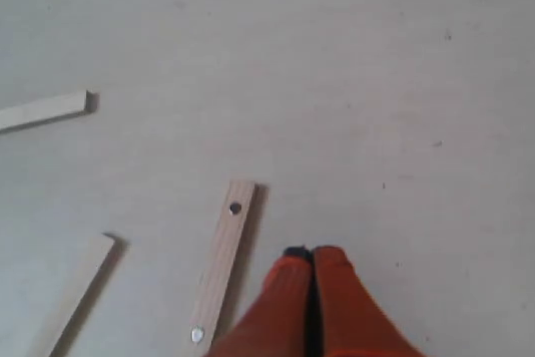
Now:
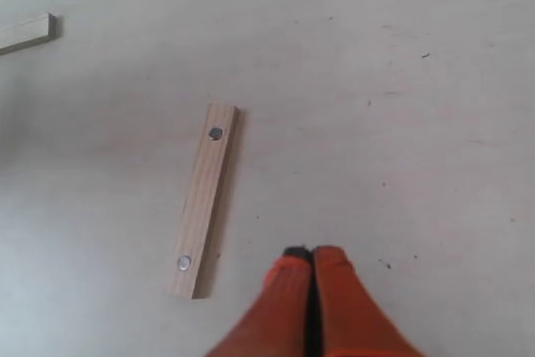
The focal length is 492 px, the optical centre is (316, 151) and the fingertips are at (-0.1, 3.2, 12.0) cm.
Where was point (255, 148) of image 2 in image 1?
[273, 225]
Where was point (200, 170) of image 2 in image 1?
[219, 244]
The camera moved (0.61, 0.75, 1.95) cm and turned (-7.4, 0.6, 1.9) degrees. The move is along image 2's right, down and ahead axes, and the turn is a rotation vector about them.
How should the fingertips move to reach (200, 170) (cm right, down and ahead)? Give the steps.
In image 1: (219, 244)
Lens distortion: small
Without the rotation = (219, 244) rotated by (7.4, -0.6, -1.9) degrees = (217, 183)
Parallax in x = 217 - 200 = 17 px
Pixels from centre = 217 - 316 = -99 px
Depth = (focal length * move right - pixels from centre * move ahead) / parallax = (492 * 0.61 - (-99) * 1.95) / 17 = (300.12 - (-193.05)) / 17 = 493.17 / 17 = 29.0 cm
Right of the camera = (x - centre x) * depth / focal length = (200 - 316) * 29.0 / 492 = -6.8 cm
Down from the camera = (y - centre y) * depth / focal length = (170 - 151) * 29.0 / 492 = 1.1 cm
From the fingertips = (right, down, depth) - fingertips = (-6.8, 1.1, 29.0) - (-0.1, 3.2, 12.0) = (-6.7, -2.1, 17.0) cm
Between the fingers? no
